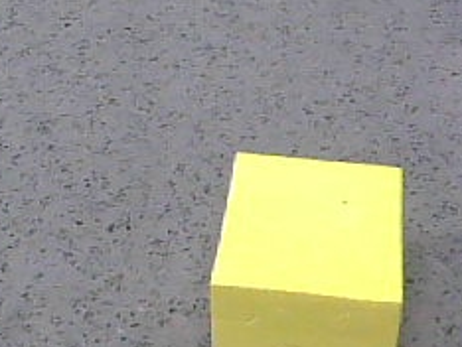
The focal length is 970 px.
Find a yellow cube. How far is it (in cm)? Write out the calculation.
Pixel: (308, 261)
Opposite edges: (211, 276), (402, 294)
Apparent size = √((402 - 211)² + (294 - 276)²) = 192 px
Physical size ≈ 5.9 cm
Depth = focal length · physical size / apparent size = 970 · 5.9 / 192 = 29.8 cm
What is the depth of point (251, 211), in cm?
32.6
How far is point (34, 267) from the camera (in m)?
0.39
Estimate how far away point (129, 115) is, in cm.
46.0
